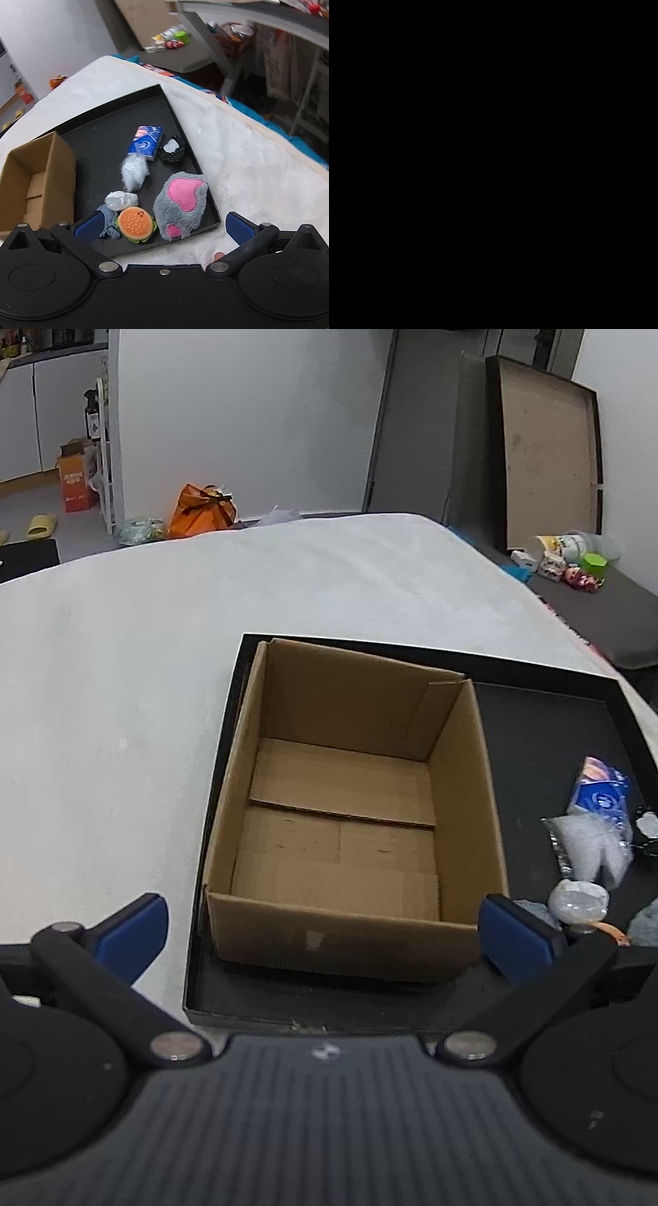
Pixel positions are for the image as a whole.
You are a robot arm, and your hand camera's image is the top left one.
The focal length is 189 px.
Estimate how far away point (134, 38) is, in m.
0.761
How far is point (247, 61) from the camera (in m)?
0.710
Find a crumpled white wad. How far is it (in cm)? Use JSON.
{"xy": [121, 199], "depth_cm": 28.5}
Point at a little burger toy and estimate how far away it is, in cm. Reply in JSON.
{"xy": [135, 223], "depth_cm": 27.2}
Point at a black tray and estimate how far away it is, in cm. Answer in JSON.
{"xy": [185, 138], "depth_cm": 33.7}
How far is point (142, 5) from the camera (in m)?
0.685
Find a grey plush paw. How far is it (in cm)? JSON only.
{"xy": [181, 202], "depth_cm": 23.9}
